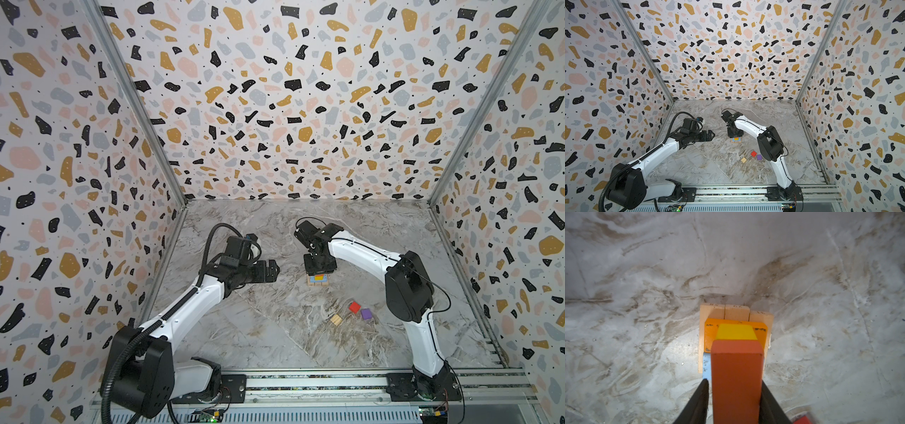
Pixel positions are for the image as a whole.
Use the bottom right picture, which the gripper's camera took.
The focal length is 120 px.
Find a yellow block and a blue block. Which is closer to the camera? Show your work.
Yellow block: at (736, 331), depth ≈ 8.9 cm
Blue block: at (706, 366), depth ≈ 11.6 cm
Comparison: 8.9 < 11.6
Closer: yellow block
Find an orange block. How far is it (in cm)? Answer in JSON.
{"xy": [710, 333], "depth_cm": 10.8}
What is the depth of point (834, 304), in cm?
13.3
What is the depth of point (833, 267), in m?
0.122
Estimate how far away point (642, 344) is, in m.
0.141
